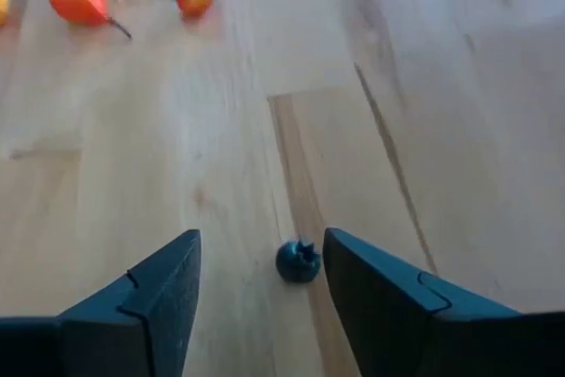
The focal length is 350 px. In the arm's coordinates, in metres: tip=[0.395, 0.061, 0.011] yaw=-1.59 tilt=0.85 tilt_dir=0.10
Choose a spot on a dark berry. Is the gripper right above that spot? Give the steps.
Dark berry: at (297, 263)
Going straight down, the gripper lands at: (272, 263)
Gap right in the image ≈ 0.009 m
Gap up in the image ≈ -0.001 m
Image right, in the arm's axes = (cos(yaw), sin(yaw)) = (cos(-1.59), sin(-1.59)) = (-0.019, -1.000)
Image up, in the arm's axes = (-sin(yaw), cos(yaw)) = (1.000, -0.019)
Move = gap right × image right + gap up × image up = 0.009 × (-0.019, -1.000) + (-0.001) × (1.000, -0.019) = (-0.001, -0.009) m
New position = tip + move = (0.395, 0.061) + (-0.001, -0.009) = (0.394, 0.052) m
Length of the move = √((-0.001)² + (-0.009)²) = 0.009 m
Lined up (within 0.02 m)? 0.009 < 0.02, so yes
